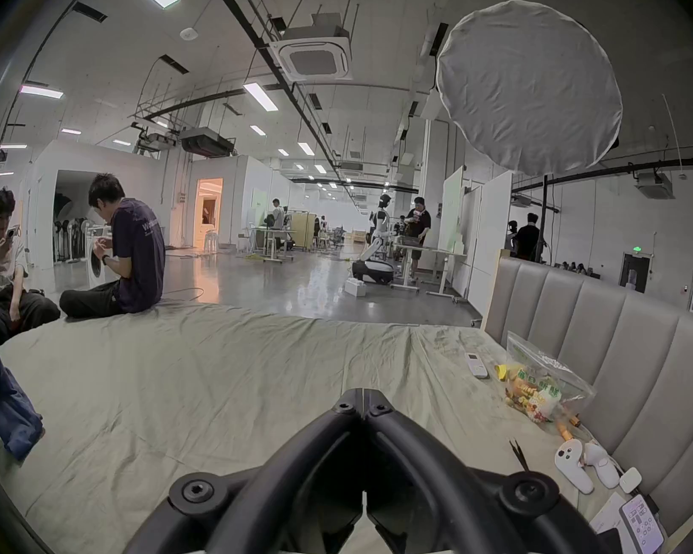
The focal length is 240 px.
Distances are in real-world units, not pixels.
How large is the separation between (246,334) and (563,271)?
3.433 feet

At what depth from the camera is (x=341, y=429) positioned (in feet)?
0.244

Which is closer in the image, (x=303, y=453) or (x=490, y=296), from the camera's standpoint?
(x=303, y=453)

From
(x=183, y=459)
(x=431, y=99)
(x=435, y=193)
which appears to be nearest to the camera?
(x=183, y=459)

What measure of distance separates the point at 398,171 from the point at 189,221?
21.425 ft

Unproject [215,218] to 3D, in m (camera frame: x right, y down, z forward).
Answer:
(-4.025, -1.805, 6.601)

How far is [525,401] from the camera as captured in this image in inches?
15.72

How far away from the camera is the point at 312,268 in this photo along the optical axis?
4952mm

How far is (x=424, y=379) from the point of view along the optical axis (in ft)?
1.944

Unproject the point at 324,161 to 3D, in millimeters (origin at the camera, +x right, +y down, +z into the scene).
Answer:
(-737, -3637, 7075)

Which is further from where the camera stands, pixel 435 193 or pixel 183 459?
pixel 435 193

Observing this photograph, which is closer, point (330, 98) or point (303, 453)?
point (303, 453)

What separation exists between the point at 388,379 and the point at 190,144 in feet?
24.997

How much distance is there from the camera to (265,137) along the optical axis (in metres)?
6.509

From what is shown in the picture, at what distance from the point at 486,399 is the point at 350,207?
678.2 cm

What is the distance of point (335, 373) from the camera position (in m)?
0.607

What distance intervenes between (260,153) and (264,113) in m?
1.394

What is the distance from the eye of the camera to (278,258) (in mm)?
5400

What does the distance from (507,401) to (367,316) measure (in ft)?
6.629

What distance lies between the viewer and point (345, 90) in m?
5.272

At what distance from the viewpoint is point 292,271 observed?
14.848ft

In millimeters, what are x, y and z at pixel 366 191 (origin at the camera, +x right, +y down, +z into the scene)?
(556, -2506, 6762)

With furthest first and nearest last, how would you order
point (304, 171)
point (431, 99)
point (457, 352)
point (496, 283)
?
point (304, 171) → point (431, 99) → point (496, 283) → point (457, 352)
